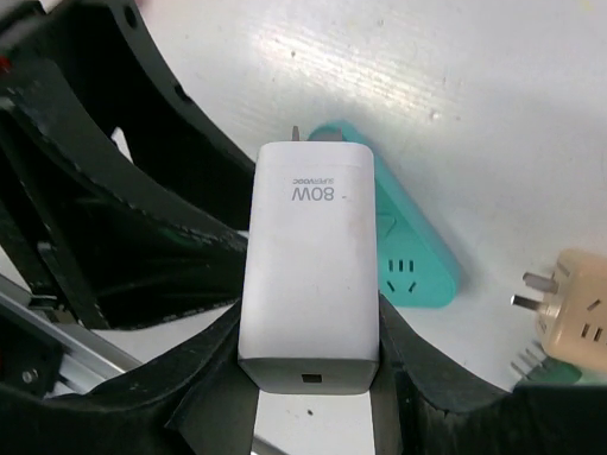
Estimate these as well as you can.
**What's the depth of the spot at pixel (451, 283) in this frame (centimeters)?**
28 centimeters from the camera.

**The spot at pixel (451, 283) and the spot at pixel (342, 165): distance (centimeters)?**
roughly 19 centimeters

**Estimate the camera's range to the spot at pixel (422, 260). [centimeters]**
Depth: 28 centimeters.

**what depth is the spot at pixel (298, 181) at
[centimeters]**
Close to 11 centimeters.

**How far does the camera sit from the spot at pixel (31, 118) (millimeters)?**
Depth: 123 millimeters.

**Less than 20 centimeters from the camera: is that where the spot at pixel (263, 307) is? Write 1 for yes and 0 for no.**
1

